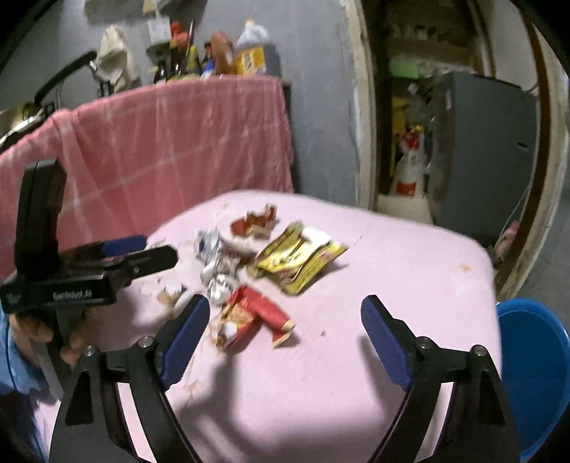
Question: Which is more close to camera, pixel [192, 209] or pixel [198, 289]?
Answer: Pixel [198, 289]

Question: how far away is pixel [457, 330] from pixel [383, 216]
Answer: 194 millimeters

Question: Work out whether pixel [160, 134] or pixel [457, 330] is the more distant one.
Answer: Pixel [160, 134]

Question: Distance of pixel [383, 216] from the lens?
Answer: 283 millimeters

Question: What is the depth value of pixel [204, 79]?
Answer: 331 millimeters

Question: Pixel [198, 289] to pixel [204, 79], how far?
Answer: 394 millimeters

